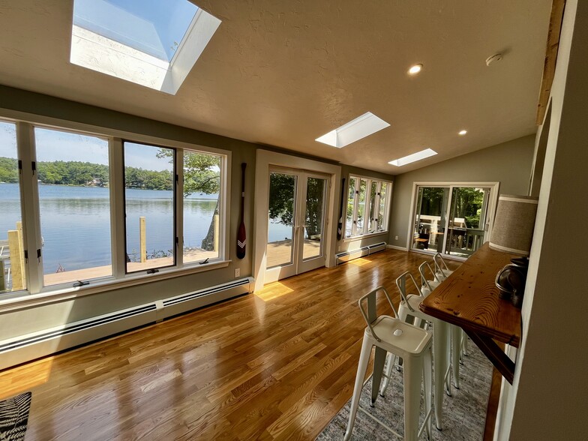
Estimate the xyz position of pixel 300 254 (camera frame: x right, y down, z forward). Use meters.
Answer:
(0.12, 0.65, 4.57)

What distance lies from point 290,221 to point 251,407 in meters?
2.96

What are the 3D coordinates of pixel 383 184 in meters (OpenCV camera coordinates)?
(2.62, -1.06, 6.96)

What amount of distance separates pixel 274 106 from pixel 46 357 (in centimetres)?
314

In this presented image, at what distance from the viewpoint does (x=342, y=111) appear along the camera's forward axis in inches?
109

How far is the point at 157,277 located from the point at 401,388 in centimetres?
268

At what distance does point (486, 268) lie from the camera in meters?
1.78

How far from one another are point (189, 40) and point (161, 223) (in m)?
1.88

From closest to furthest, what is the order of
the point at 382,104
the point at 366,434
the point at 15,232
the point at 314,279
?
the point at 366,434 → the point at 15,232 → the point at 382,104 → the point at 314,279

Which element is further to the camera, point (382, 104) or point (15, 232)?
point (382, 104)

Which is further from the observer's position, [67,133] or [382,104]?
[382,104]

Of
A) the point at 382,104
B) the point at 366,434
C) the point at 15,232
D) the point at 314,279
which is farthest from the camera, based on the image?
the point at 314,279

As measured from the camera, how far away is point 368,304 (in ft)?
4.94

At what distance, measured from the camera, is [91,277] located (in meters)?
2.40

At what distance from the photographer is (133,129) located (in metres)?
2.44

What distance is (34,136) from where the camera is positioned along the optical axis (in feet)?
6.64

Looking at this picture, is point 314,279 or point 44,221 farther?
point 314,279

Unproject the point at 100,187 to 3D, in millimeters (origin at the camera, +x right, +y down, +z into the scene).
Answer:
(-1934, -334, 2387)

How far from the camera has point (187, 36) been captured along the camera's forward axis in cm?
183

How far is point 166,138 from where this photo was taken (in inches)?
105

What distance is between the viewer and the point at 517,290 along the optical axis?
109cm

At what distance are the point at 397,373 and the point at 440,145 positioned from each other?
173 inches

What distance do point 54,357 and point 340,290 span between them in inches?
134
